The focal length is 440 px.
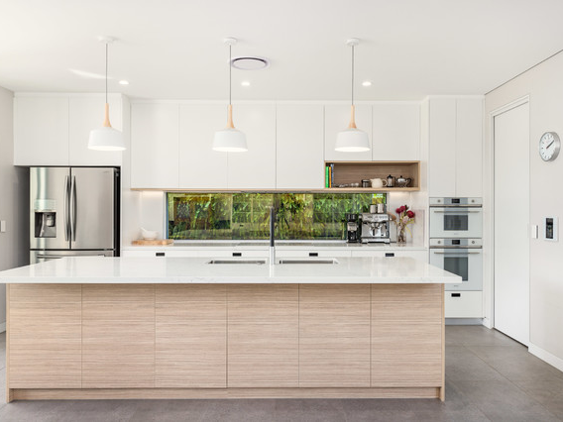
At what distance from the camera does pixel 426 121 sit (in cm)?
486

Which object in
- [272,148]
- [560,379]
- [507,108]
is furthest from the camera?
[272,148]

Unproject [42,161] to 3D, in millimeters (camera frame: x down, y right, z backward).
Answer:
(-532, -2597, -4771)

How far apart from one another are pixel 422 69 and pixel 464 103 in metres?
1.14

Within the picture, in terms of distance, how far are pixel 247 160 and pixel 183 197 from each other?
105cm

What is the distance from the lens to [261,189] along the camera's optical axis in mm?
5144

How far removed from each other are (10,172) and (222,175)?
2242mm

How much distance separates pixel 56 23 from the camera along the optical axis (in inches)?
119

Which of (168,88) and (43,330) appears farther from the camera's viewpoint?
(168,88)

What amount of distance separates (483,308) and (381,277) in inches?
112

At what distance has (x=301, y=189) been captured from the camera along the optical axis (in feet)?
16.9

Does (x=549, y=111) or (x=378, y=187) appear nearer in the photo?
(x=549, y=111)

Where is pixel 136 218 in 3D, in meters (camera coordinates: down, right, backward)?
(0.09, -1.74, -5.27)

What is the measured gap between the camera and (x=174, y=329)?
2836mm

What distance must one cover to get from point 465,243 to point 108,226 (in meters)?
3.88

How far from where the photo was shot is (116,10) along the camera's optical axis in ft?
9.20

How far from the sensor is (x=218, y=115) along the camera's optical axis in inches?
200

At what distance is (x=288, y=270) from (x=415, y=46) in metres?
2.03

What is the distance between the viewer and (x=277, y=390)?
2.88 m

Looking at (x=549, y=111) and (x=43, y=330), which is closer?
(x=43, y=330)

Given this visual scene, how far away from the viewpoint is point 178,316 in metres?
2.84

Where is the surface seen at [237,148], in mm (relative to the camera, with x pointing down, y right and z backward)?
(-444, -311, -3081)

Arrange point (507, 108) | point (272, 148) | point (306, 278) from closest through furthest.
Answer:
point (306, 278), point (507, 108), point (272, 148)
